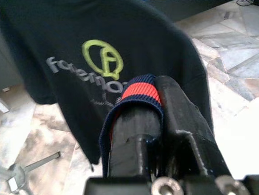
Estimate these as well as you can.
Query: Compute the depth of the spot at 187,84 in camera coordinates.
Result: approximately 21.9 centimetres
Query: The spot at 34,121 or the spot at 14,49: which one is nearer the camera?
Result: the spot at 14,49
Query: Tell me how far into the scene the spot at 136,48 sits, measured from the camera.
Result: approximately 24.0 centimetres
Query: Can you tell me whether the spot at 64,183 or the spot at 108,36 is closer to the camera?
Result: the spot at 108,36
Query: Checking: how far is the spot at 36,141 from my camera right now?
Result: approximately 98.4 centimetres
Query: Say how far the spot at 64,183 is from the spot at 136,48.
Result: approximately 78.8 centimetres
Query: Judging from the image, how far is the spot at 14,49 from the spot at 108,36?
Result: approximately 23.0 centimetres
